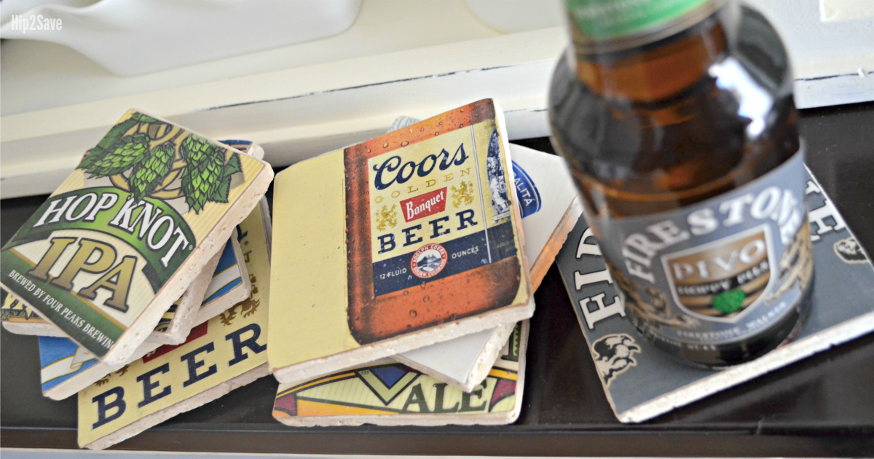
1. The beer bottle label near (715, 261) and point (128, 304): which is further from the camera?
Point (128, 304)
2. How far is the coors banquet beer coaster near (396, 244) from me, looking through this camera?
32.3 cm
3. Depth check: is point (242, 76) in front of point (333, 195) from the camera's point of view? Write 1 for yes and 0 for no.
0
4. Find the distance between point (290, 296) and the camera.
32.5 cm
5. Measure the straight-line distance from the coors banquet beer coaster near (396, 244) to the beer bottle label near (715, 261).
13.4 cm
